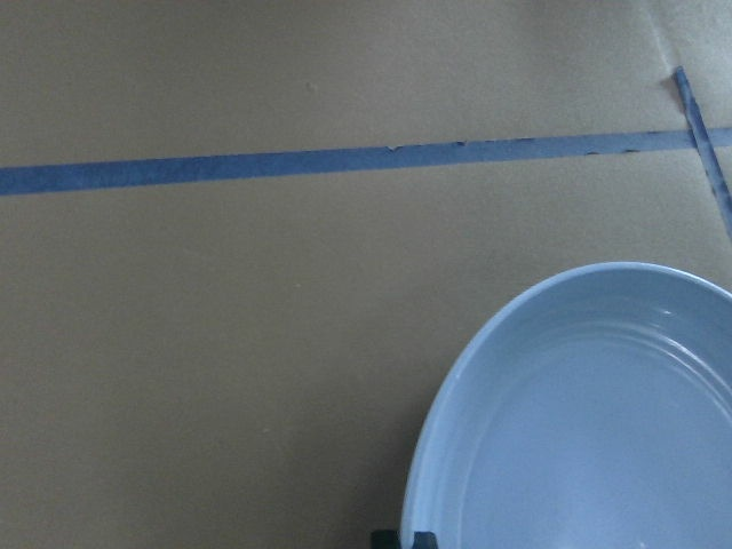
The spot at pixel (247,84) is 0.0 cm above the table.
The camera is 18.4 cm above the table.
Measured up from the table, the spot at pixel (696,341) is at 1.8 cm.
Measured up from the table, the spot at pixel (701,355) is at 1.6 cm.
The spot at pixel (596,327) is 1.6 cm above the table.
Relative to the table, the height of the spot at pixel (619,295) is 2.5 cm.
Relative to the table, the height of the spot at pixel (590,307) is 2.2 cm.
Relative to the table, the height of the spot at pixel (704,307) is 2.8 cm.
